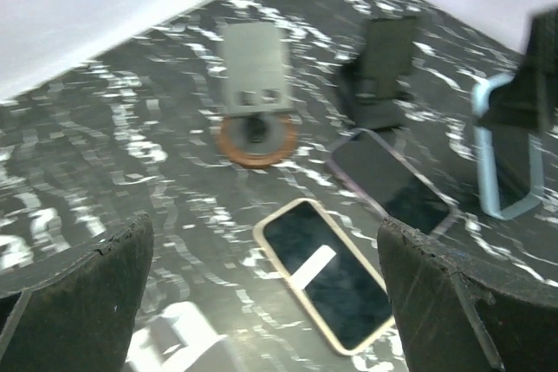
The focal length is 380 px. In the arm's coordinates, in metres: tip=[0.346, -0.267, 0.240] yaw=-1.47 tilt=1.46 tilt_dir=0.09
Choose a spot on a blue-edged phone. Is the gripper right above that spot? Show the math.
Blue-edged phone: pixel (508, 149)
Spot straight below the gripper: (244, 336)
Error right in the picture ≈ 0.274 m
Error up in the picture ≈ 0.178 m
Picture right, in the arm's axes = (cos(yaw), sin(yaw)) = (cos(-1.47), sin(-1.47)) = (0.101, -0.995)
Picture up, in the arm's axes = (-sin(yaw), cos(yaw)) = (0.995, 0.101)
Move = error right · picture right + error up · picture up = 0.274 · (0.101, -0.995) + 0.178 · (0.995, 0.101) = (0.205, -0.255) m
Target = tip + move = (0.346, -0.267) + (0.205, -0.255) = (0.551, -0.522) m
Distance to move = √(0.205² + (-0.255)²) = 0.327 m
Lined up (within 0.02 m)? 0.327 ≥ 0.02, so no
